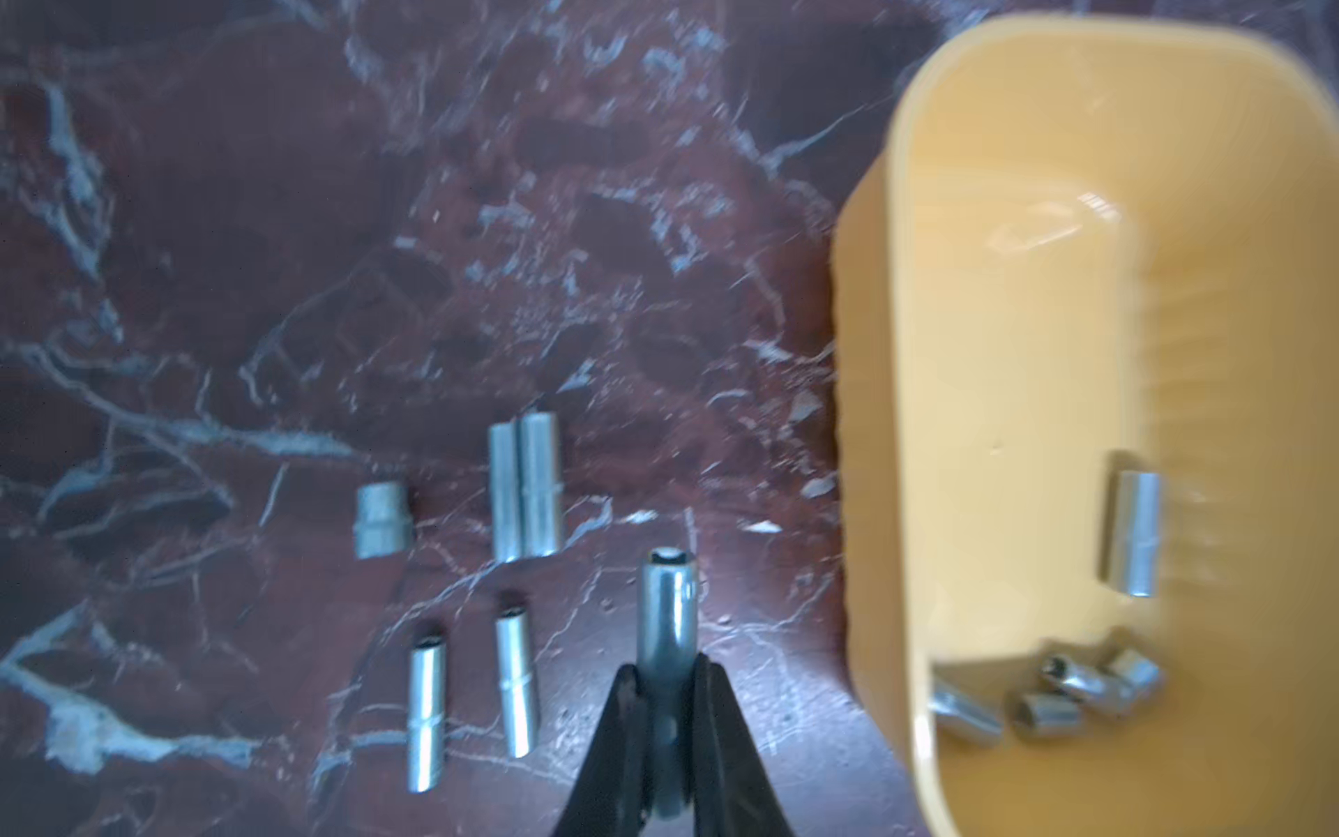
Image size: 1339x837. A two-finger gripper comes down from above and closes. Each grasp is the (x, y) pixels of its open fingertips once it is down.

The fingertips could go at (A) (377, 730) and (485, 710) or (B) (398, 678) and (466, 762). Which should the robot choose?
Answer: A

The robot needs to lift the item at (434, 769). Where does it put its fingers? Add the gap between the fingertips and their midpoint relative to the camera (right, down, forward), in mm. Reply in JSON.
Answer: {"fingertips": [[384, 708], [478, 703]], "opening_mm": 33, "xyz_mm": [-86, 99, 172]}

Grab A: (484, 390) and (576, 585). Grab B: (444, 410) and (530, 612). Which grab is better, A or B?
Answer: A

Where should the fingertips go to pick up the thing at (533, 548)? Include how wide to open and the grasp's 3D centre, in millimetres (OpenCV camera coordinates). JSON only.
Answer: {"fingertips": [[465, 491], [593, 481]], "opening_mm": 48, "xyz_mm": [-52, 25, 178]}

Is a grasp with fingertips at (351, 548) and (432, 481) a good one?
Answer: Yes

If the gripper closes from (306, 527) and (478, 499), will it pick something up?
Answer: Yes

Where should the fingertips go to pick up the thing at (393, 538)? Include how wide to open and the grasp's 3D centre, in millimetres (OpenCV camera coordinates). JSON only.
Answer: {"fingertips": [[342, 519], [446, 508]], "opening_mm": 36, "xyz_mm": [-100, 33, 171]}

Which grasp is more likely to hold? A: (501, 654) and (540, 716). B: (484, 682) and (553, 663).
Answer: B

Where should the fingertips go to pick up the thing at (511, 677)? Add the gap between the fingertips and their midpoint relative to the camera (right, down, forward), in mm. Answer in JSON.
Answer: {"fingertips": [[472, 681], [565, 667]], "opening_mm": 34, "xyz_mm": [-56, 90, 175]}

